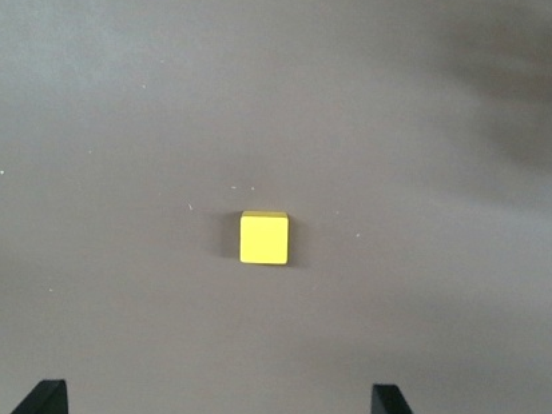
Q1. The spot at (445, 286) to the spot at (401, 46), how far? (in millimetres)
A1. Somewhere around 275 millimetres.

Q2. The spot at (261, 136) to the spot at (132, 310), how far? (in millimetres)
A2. Somewhere around 252 millimetres.

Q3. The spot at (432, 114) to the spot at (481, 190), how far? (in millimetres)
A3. Somewhere around 103 millimetres.

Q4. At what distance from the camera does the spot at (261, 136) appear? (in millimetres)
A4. About 578 millimetres.

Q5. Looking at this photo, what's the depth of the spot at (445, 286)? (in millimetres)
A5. I'd estimate 600 millimetres.

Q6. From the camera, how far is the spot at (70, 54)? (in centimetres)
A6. Looks like 56.5 centimetres.

